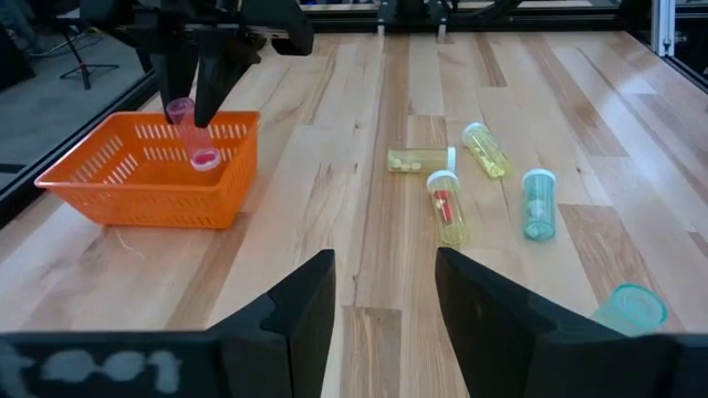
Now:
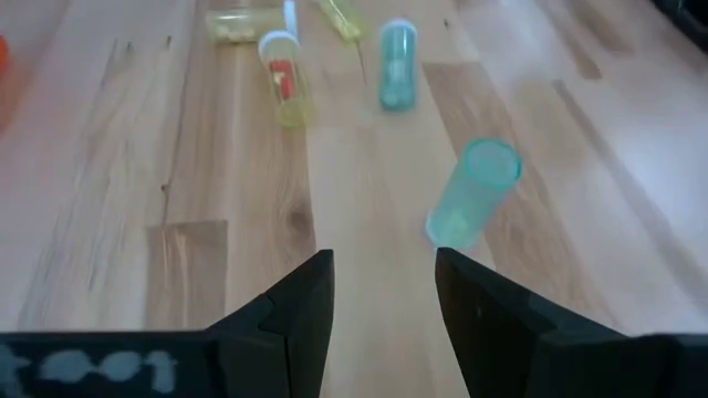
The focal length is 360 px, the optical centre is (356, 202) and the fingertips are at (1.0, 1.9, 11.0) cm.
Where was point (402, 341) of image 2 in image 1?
out of view
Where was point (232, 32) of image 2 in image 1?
[404, 164]
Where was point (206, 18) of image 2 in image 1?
[387, 154]
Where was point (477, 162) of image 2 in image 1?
[624, 303]
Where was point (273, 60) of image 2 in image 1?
[437, 190]
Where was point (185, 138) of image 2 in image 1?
[369, 242]
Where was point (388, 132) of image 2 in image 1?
[531, 258]
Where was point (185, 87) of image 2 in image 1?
[368, 203]
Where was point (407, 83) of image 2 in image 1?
[548, 220]
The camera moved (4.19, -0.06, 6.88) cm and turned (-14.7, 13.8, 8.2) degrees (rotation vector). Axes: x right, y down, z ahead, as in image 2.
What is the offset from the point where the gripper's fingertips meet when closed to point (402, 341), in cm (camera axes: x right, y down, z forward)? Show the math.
Same point in image 1: out of view, so can't triangulate
Depth ~ 15.7 cm
Right of the camera = (x - centre x) * depth / focal length = (402 - 356) * 15.7 / 360 = 2.0 cm
Down from the camera = (y - centre y) * depth / focal length = (341 - 202) * 15.7 / 360 = 6.1 cm
From the fingertips = (right, down, depth) - fingertips = (2.0, 6.1, 15.7) - (1.0, 1.9, 11.0) = (1.0, 4.2, 4.7) cm
Would closing now pinch that exact spot? no
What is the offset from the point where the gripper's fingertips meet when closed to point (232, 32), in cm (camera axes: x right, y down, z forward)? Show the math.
Same point in image 1: (404, 164)
Lens distortion: small
With the camera's turn undone = (404, 164) rotated by (14.7, -13.8, -8.2) degrees = (304, 65)
Parallax in x = 304 - 232 = 72 px
Pixels from centre = 304 - 356 = -52 px
Depth = (focal length * move right - pixels from centre * move ahead) / parallax = (360 * 4.19 - (-52) * 6.88) / 72 = (1508.4 - (-357.76)) / 72 = 1866.16 / 72 = 25.9 cm
Right of the camera = (x - centre x) * depth / focal length = (232 - 356) * 25.9 / 360 = -8.9 cm
Down from the camera = (y - centre y) * depth / focal length = (32 - 202) * 25.9 / 360 = -12.2 cm
From the fingertips = (right, down, depth) - fingertips = (-8.9, -12.2, 25.9) - (1.0, 1.9, 11.0) = (-9.9, -14.1, 14.9) cm
Would closing now pinch that exact spot? no
